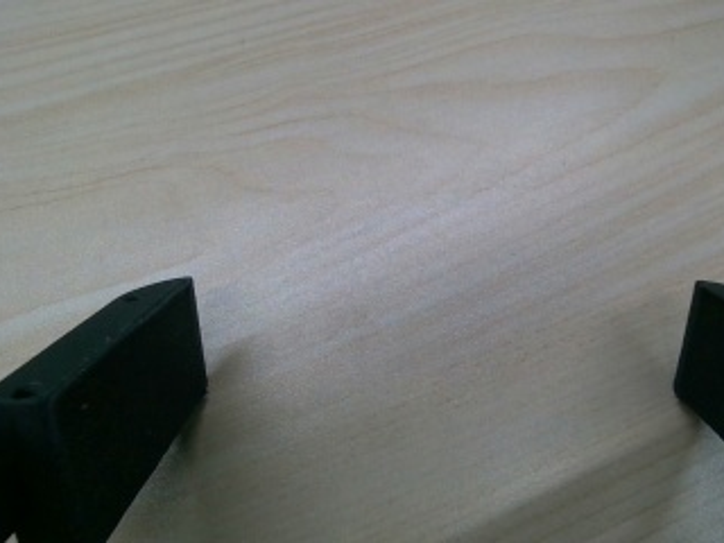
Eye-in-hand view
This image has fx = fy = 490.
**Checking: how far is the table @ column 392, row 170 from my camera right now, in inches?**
The depth is 6.9 inches.

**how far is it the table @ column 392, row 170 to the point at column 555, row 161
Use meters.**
Somewhere around 0.060 meters.

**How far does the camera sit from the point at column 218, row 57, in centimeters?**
It's about 20.5 centimeters away.

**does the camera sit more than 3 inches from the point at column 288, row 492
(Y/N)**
Y.

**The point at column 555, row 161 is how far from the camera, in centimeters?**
It's about 17.4 centimeters away.

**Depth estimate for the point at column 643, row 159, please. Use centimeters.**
Around 17.4 centimeters.

